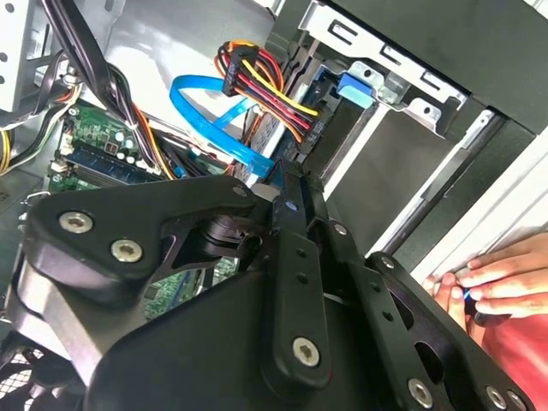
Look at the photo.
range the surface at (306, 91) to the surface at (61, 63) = 18.9 centimeters.
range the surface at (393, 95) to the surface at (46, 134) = 29.7 centimeters.
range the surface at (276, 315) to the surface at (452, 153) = 13.9 centimeters.
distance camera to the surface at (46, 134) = 30.3 centimeters.
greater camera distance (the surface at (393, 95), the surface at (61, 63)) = The surface at (61, 63).
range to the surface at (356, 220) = 26.4 centimeters.
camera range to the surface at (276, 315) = 7.0 centimeters.
